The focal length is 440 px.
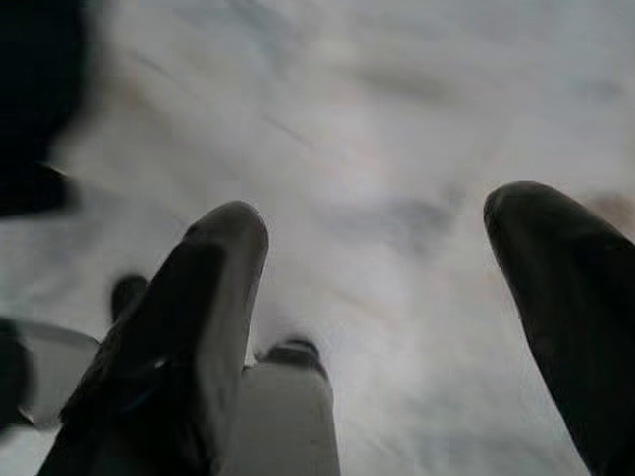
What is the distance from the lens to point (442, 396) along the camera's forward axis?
2.099ft

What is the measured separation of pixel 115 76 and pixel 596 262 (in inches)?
32.82

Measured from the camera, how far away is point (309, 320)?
63.7 cm

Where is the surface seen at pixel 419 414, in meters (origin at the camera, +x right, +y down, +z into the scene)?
(0.146, 0.254, 0.640)

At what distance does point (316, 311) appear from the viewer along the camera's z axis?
0.637m

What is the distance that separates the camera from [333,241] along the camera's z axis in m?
0.636

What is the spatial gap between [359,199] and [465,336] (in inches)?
9.86

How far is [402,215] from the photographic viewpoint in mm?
640

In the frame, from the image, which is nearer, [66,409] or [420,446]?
[66,409]

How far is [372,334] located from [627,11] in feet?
2.648

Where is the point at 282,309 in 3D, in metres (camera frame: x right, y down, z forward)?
(-0.050, 0.103, 0.636)

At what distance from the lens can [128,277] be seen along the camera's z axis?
0.664 m

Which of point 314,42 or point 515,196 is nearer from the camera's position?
point 515,196

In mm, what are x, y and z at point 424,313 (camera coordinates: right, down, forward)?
(154, 108, 641)

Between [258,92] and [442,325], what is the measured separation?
435mm

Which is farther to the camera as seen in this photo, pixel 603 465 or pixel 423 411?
pixel 423 411

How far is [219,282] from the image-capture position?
2.62 inches

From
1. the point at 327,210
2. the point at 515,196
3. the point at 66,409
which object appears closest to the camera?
the point at 66,409

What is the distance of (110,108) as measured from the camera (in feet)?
2.450

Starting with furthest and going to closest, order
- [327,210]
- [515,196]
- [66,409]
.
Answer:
[327,210], [515,196], [66,409]

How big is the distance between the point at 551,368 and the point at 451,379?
2.004 feet

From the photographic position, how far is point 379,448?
639mm

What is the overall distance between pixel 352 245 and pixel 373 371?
0.606 ft
